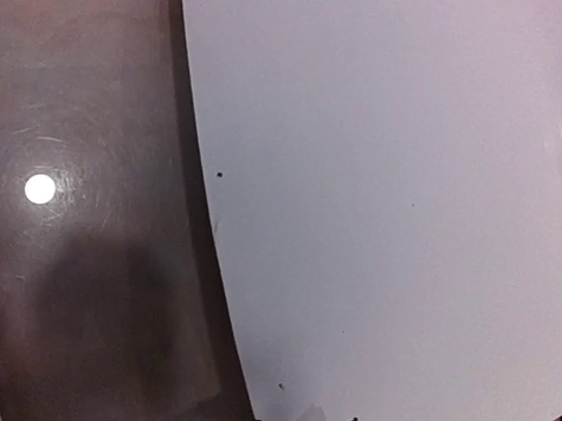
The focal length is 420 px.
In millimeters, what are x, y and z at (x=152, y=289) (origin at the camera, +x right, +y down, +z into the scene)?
(-38, 23, 118)

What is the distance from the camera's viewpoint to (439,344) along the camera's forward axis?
0.17 m

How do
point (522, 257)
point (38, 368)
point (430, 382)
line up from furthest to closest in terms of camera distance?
point (522, 257) > point (430, 382) > point (38, 368)

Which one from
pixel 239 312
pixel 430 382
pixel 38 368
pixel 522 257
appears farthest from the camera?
pixel 522 257

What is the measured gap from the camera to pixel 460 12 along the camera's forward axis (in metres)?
0.20

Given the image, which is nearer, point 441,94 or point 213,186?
point 213,186

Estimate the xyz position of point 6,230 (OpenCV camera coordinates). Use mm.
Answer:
(-77, 4, 100)

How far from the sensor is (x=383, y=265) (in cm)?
15.9

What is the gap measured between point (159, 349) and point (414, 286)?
4.11 inches

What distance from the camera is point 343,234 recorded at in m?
0.15

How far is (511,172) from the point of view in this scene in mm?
202

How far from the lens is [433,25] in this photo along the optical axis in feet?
0.61

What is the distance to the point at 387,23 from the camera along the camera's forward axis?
0.17m

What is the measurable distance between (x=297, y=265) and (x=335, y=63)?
81mm

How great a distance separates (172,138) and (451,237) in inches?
4.96

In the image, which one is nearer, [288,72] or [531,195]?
[288,72]

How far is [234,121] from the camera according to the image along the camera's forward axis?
0.449 ft

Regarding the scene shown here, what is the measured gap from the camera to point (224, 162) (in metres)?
0.13

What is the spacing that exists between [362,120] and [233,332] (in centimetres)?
9.5

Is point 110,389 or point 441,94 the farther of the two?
point 441,94

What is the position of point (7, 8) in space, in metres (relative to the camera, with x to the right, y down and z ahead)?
(-0.086, -0.064, 0.102)

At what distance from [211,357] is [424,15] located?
0.593 feet

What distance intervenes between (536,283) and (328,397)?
0.475 ft
